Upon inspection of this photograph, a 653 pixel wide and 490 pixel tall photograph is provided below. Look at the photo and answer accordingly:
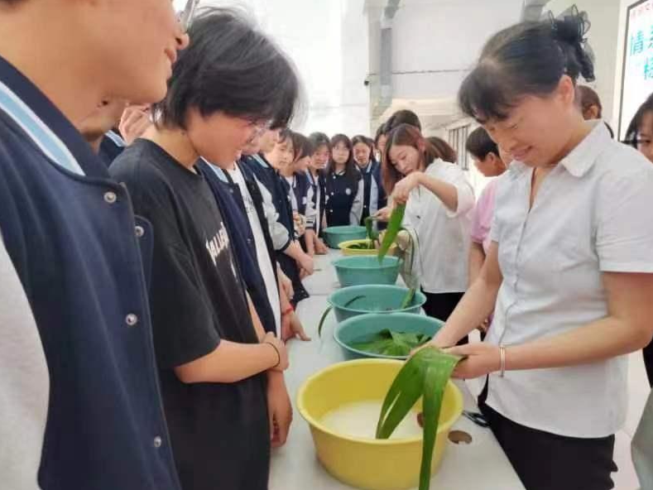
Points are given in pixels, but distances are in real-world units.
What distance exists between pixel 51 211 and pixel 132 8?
8.1 inches

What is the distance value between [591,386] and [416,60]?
4048 mm

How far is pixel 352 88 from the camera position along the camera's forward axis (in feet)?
17.5

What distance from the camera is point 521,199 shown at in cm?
90

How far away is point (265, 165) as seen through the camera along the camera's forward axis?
6.37 ft

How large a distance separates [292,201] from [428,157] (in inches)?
36.0

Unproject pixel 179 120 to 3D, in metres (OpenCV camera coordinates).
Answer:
(-0.23, -0.20, 0.70)

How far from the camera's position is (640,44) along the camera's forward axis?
7.66 feet

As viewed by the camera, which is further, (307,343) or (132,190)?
(307,343)

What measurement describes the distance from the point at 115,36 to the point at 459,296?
1.75 meters

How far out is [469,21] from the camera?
4.01m

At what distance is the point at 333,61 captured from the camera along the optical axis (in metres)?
4.73

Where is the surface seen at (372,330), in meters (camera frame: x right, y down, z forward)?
(0.12, 0.22, 1.14)

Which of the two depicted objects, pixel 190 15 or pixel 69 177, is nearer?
pixel 69 177

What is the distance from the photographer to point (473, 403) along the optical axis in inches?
37.2

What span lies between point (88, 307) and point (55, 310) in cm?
2

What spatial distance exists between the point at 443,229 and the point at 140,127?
1.24 meters

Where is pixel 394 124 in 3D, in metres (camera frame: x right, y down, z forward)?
(0.39, -0.69, 2.51)

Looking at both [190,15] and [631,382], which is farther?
[631,382]

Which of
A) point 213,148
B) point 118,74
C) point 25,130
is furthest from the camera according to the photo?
point 213,148

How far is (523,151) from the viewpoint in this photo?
82 cm

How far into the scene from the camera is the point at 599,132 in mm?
767

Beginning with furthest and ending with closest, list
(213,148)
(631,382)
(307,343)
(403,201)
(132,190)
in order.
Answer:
1. (631,382)
2. (403,201)
3. (307,343)
4. (213,148)
5. (132,190)
